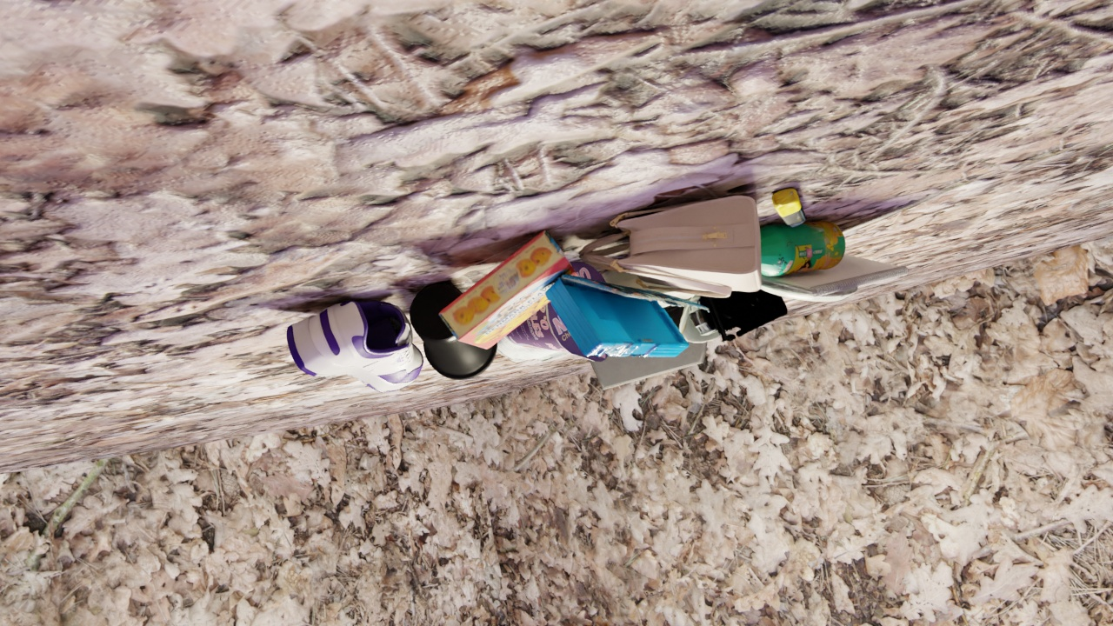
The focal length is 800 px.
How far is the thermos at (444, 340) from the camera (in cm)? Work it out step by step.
Edges: (421, 288), (475, 376)
Real size parallel to the image plane ≈ 13.6 cm
Apparent size = √((475 - 421)² + (376 - 288)²) = 103 px
Distance = focal length · real size / apparent size = 800 · 13.6 / 103 = 105.6 cm
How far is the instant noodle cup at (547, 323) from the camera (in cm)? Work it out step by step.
Edges: (504, 356), (603, 356)
Real size parallel to the image plane ≈ 13.3 cm
Apparent size = 603 - 504 = 99 px
Distance = focal length · real size / apparent size = 800 · 13.3 / 99 = 107.5 cm
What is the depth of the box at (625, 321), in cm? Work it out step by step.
Edges: (547, 298), (687, 344)
Real size parallel to the image plane ≈ 17.3 cm
Apparent size = √((687 - 547)² + (344 - 298)²) = 147 px
Distance = focal length · real size / apparent size = 800 · 17.3 / 147 = 94.1 cm
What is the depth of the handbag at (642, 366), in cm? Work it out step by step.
Edges: (595, 376), (706, 348)
Real size parallel to the image plane ≈ 20.0 cm
Apparent size = √((706 - 595)² + (376 - 348)²) = 114 px
Distance = focal length · real size / apparent size = 800 · 20.0 / 114 = 140.4 cm
